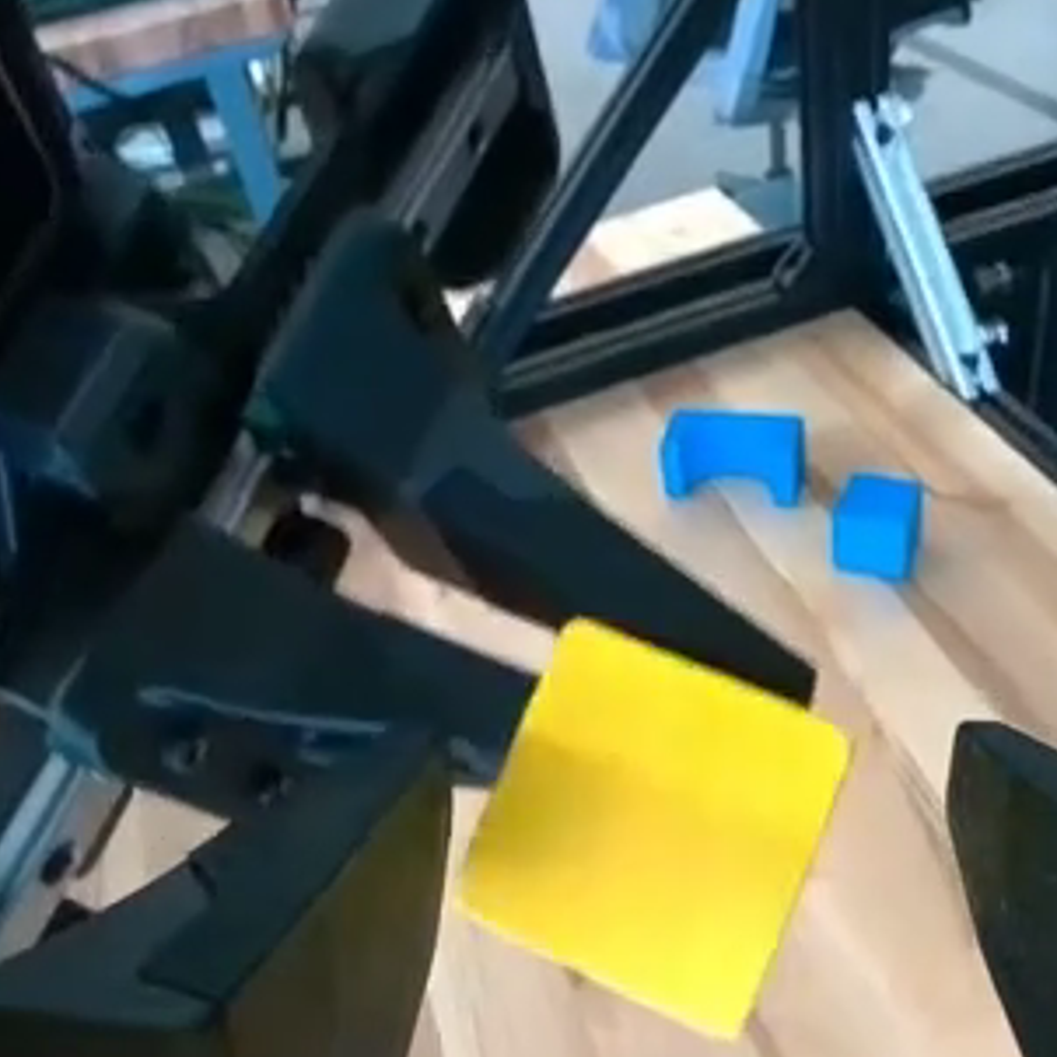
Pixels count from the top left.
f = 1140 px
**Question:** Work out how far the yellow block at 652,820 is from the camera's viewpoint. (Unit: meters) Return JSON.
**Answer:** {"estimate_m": 0.103}

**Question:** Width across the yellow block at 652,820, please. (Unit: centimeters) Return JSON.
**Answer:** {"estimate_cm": 2.9}

